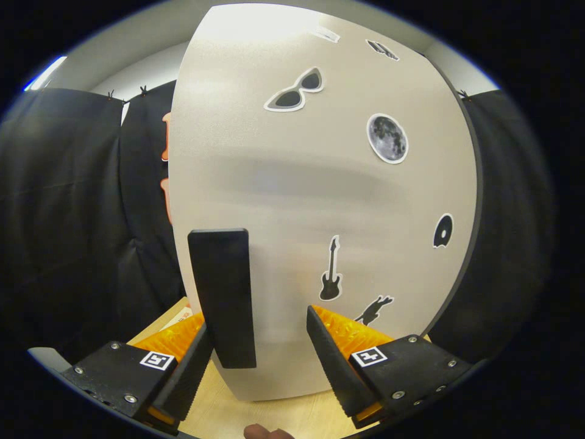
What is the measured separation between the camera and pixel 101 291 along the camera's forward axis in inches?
22.54

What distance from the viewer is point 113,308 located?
0.60 m

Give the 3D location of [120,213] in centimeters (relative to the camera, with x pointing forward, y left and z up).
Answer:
(70.1, 82.2, 4.8)

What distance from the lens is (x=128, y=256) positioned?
70.5 cm

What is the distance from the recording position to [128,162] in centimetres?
71.4

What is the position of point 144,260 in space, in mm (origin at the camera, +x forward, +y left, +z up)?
(759, 716, -228)

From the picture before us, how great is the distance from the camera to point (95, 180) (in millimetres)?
604

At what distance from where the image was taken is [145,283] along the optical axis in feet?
2.47

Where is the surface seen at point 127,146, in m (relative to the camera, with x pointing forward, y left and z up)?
(0.710, 0.841, 0.467)

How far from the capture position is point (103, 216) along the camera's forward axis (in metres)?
0.64

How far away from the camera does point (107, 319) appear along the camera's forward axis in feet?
1.82

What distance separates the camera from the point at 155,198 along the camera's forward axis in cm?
74.6
